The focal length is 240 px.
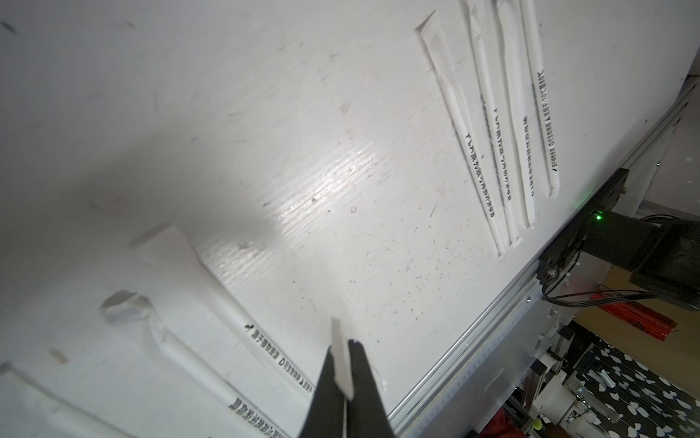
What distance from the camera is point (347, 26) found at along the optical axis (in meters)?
0.094

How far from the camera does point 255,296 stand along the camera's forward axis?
0.120m

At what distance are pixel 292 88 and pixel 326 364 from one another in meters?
0.092

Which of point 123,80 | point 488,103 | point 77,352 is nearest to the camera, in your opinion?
point 123,80

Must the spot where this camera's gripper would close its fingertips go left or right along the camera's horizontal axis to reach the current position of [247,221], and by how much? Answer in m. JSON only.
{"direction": "left", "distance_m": 0.041}

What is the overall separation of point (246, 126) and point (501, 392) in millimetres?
778

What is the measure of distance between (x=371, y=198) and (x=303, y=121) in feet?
0.177

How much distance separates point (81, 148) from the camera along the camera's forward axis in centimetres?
7.0

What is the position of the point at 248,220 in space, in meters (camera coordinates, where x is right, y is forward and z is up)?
(-0.041, 0.104, -0.002)

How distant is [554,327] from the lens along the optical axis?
1.913 feet

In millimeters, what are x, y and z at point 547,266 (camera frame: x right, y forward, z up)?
(279, 338, -68)

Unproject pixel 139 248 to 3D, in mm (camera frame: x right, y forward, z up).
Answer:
(-73, 87, -12)

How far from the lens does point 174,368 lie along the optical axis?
0.112 meters

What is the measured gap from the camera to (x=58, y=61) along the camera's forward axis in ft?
0.203

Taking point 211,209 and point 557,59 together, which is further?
point 557,59

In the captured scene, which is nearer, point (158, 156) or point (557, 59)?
point (158, 156)

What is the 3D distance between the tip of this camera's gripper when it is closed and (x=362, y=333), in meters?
0.093

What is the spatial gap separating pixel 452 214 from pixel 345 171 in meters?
0.103

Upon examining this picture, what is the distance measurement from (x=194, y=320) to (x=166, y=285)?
0.022 meters

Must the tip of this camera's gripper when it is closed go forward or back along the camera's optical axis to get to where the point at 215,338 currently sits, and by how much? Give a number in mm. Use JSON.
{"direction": "forward", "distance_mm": 22}

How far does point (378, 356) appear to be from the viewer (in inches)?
8.20

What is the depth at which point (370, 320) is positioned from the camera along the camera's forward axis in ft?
0.593

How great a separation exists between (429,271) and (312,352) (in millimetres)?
105

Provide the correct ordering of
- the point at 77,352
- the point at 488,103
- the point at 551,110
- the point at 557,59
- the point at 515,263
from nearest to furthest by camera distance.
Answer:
1. the point at 77,352
2. the point at 488,103
3. the point at 557,59
4. the point at 551,110
5. the point at 515,263

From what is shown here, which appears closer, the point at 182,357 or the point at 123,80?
the point at 123,80

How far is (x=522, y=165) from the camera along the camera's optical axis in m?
0.205

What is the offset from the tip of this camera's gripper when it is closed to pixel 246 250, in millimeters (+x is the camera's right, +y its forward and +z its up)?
(-44, 13, 35)
